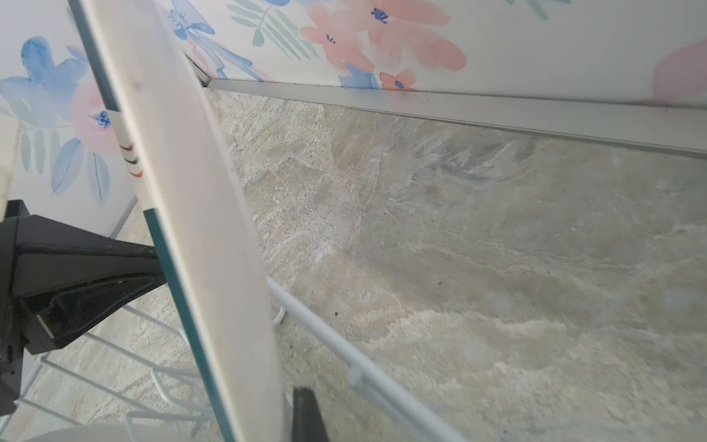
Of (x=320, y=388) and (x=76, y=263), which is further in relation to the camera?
(x=320, y=388)

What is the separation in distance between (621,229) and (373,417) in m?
0.142

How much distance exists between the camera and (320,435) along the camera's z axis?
0.079 meters

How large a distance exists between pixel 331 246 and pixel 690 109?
0.198 meters

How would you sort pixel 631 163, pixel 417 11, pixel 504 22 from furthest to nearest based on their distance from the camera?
1. pixel 417 11
2. pixel 504 22
3. pixel 631 163

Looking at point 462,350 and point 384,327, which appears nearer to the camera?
point 462,350

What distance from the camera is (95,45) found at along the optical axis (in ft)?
0.170

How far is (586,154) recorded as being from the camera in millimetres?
214

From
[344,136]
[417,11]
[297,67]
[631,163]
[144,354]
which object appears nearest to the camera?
[631,163]

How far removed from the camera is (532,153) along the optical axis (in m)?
0.229

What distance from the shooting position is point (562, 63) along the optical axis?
229 millimetres

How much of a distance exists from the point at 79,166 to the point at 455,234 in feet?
1.902

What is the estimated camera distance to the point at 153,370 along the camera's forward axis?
33.2 cm

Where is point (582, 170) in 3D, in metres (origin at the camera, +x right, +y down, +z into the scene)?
(0.108, -0.024, 0.212)

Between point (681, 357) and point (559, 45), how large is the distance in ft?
0.464

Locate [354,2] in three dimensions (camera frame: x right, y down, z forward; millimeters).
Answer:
(-1, -143, 265)

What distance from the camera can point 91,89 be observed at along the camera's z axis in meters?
0.519

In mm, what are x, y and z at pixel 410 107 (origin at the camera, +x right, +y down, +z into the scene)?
(41, -84, 311)

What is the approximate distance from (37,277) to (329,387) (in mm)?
166

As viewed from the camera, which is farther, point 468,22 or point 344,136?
point 344,136

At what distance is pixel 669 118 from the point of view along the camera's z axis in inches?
8.36

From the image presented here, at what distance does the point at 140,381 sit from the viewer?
1.115 ft

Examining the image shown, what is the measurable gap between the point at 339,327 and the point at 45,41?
0.561m
